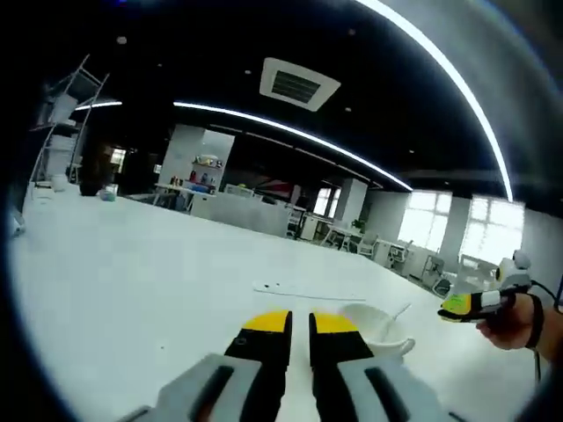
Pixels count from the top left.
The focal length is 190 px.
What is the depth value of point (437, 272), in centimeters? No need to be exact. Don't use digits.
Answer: Three hundred forty-four centimetres
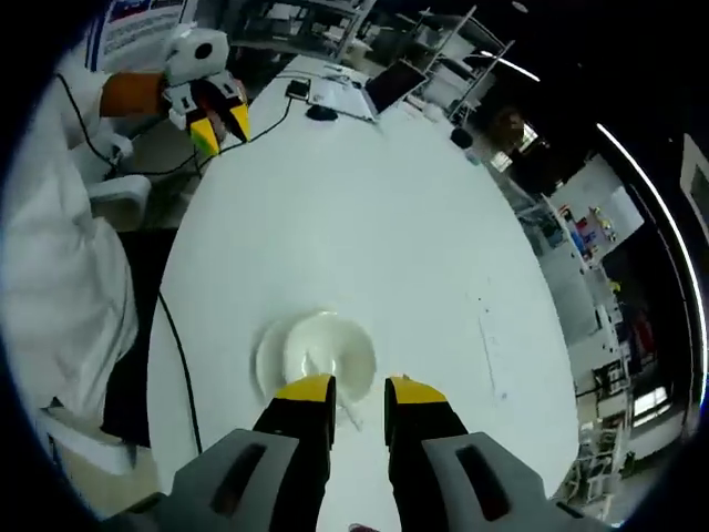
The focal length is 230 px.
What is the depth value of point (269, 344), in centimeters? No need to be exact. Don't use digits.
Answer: Twenty-five centimetres
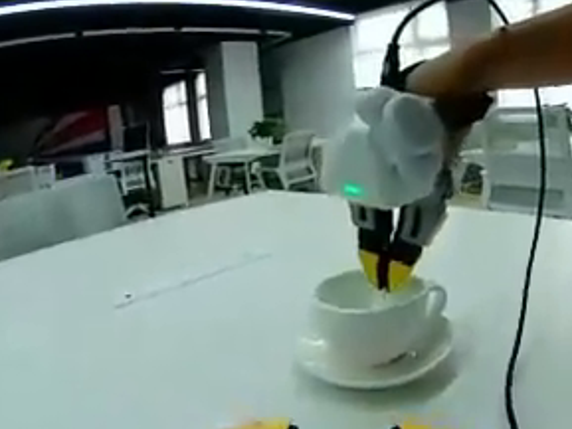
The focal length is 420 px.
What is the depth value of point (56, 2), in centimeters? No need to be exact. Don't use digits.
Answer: Three hundred ten centimetres
